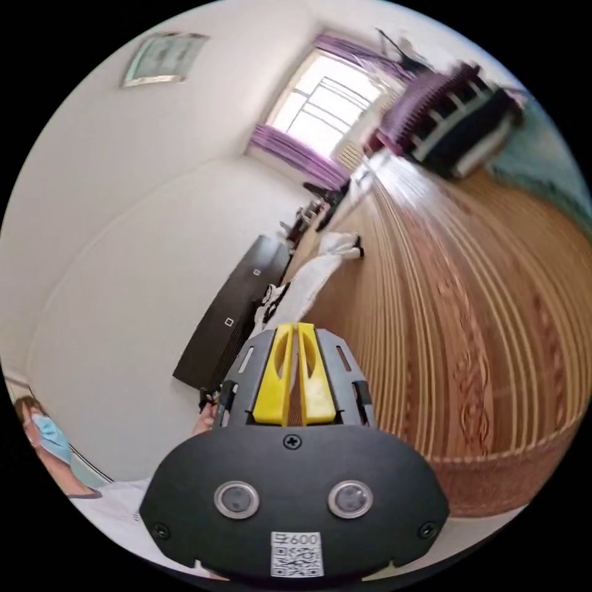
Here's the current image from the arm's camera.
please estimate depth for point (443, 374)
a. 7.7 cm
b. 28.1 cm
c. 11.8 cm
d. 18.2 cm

d

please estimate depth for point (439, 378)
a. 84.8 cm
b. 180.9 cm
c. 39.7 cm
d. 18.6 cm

d

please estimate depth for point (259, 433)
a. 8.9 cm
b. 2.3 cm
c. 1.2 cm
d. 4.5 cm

d

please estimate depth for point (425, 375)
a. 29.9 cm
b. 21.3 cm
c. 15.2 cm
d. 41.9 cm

b

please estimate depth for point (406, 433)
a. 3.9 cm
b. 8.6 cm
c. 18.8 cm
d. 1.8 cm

c

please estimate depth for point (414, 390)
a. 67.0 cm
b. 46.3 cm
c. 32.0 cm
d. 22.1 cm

d

